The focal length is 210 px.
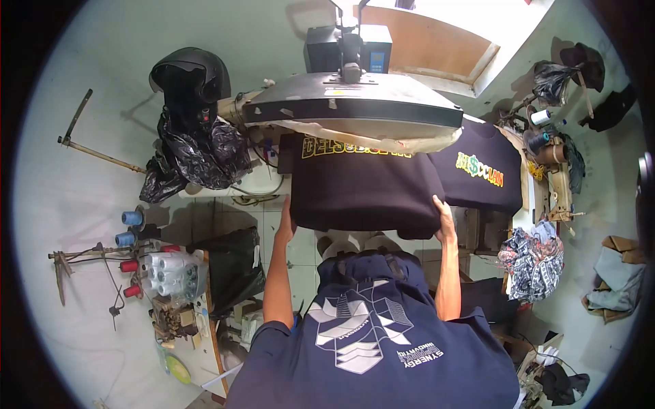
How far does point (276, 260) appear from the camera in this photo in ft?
1.75

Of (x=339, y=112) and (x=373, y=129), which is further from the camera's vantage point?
(x=373, y=129)

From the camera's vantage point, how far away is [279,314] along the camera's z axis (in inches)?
15.85

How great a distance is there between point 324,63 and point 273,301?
729 millimetres

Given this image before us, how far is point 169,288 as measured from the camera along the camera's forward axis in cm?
58.4

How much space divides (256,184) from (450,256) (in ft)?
2.42

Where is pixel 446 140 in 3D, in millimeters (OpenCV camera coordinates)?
(193, -111, 312)

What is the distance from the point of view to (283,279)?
1.629 feet

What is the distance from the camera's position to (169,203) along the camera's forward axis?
1062mm

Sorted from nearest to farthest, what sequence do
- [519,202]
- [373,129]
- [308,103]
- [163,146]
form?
[308,103], [373,129], [163,146], [519,202]

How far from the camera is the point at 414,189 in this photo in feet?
1.84

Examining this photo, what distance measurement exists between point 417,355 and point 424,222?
1.317 ft

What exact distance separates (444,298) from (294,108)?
0.53 metres

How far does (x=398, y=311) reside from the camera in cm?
35.2

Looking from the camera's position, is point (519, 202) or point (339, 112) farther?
point (519, 202)

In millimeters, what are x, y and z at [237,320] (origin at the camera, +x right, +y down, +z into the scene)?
(-828, 995, 1453)

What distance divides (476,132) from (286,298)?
0.96 meters

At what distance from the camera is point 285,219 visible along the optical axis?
0.61 metres

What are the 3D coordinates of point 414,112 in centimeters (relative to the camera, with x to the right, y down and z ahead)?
(12.7, -14.8, 29.2)

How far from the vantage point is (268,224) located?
1562mm

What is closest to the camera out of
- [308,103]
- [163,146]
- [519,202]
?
[308,103]

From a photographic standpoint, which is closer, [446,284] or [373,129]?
[373,129]

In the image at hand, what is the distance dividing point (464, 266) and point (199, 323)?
1.87m
